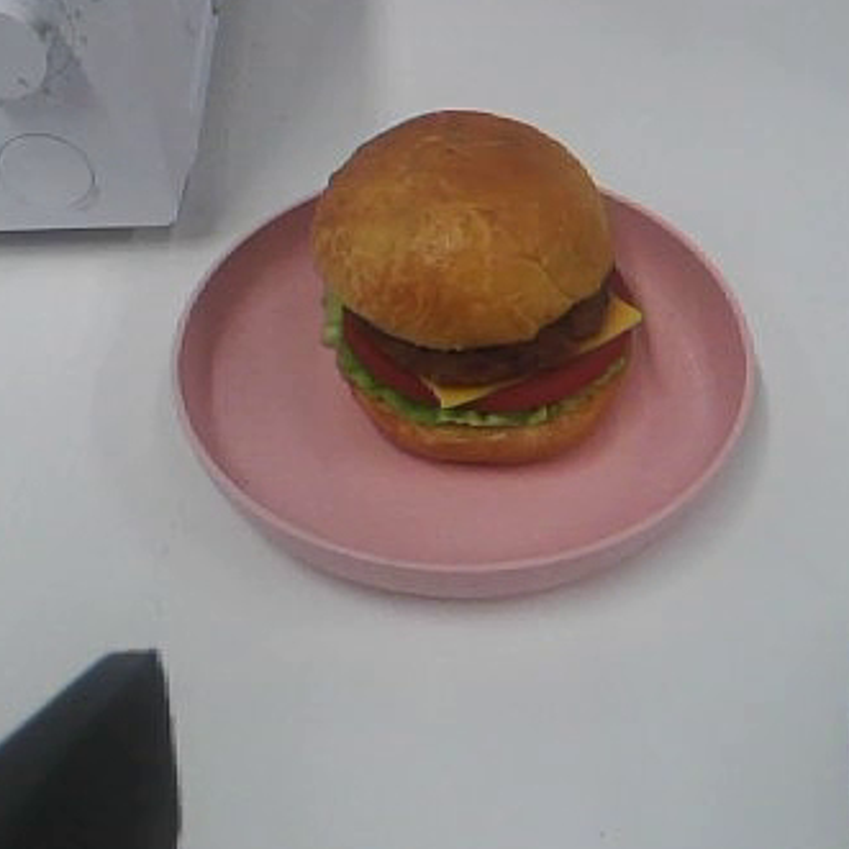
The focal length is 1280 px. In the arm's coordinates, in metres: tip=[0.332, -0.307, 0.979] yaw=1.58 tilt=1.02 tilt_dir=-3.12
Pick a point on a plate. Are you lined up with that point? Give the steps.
Plate: pixel (270, 409)
Going straight down, the gripper lands: below the image
Error right in the image ≈ -0.079 m
Error up in the image ≈ 0.233 m
Image right, in the arm's axes = (cos(yaw), sin(yaw)) = (cos(1.58), sin(1.58)) = (-0.009, 1.000)
Image up, in the arm's axes = (-sin(yaw), cos(yaw)) = (-1.000, -0.009)
Move = error right × image right + error up × image up = -0.079 × (-0.009, 1.000) + 0.233 × (-1.000, -0.009) = (-0.232, -0.081) m
Target = tip + move = (0.332, -0.307) + (-0.232, -0.081) = (0.100, -0.388) m
Distance to move = √((-0.232)² + (-0.081)²) = 0.246 m
Lined up (within 0.02 m)? 0.246 ≥ 0.02, so no
